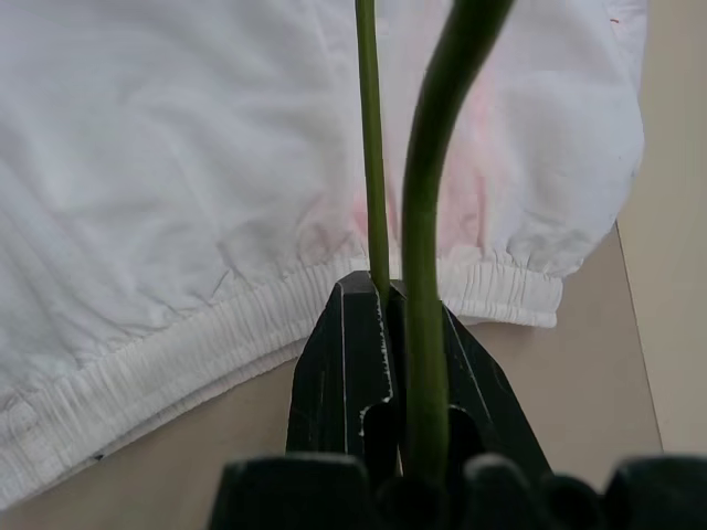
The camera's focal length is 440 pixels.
**how far is the point at (460,392) from the point at (219,207) in real life**
~11.7 cm

**how far is the point at (273,257) from the point at (57,307) in real life**
~6.8 cm

**how far is the point at (442,272) from the point at (219,274) in real life**
~8.3 cm

**For this image, determine the depth of the point at (296,295).**
~15.6 cm

**Please report the distance between the lens and the point at (219,274).**
~15.0 cm

